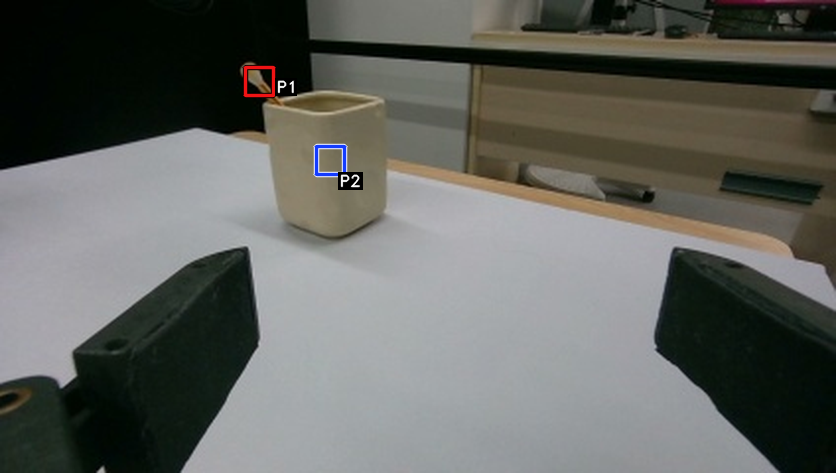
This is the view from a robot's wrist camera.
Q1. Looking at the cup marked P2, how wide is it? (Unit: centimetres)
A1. I'd estimate 9.3 cm.

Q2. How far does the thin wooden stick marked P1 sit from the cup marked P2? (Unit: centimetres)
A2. It's about 8.5 cm.

